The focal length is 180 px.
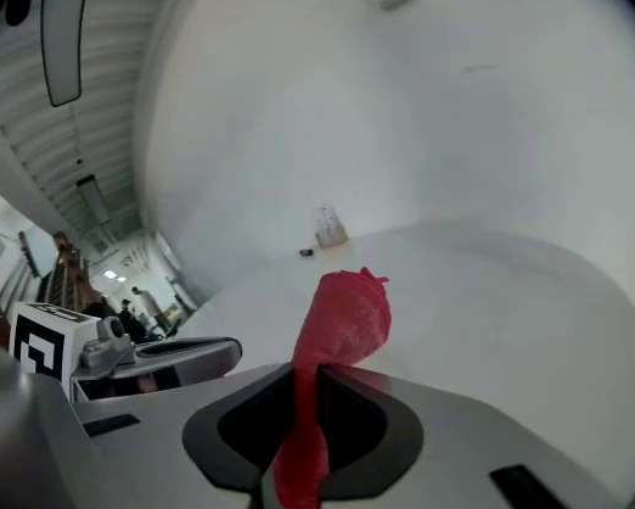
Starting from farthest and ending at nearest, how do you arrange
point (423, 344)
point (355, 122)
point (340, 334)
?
point (355, 122)
point (423, 344)
point (340, 334)

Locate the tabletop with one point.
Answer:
(510,311)

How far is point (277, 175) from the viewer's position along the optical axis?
649mm

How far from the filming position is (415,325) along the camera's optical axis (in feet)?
0.702

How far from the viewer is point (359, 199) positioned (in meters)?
0.535

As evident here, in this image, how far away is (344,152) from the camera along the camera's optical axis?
48.6 cm

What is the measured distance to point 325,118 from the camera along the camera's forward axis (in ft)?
1.503

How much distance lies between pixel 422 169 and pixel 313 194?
34.2 centimetres

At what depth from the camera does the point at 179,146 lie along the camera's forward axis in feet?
2.947

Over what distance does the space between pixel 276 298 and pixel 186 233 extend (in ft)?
4.800

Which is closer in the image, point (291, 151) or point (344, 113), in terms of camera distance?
point (344, 113)

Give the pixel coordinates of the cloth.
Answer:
(346, 313)

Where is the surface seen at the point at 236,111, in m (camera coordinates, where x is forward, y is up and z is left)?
(0.584, 0.556, 0.303)

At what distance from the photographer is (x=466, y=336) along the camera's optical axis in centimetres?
16.3

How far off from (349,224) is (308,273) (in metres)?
0.212

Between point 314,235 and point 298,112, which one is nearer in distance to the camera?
point 298,112

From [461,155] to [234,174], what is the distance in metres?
0.837

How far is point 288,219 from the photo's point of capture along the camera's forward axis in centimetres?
72.0

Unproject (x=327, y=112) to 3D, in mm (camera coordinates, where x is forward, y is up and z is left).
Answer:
(446, 391, -30)
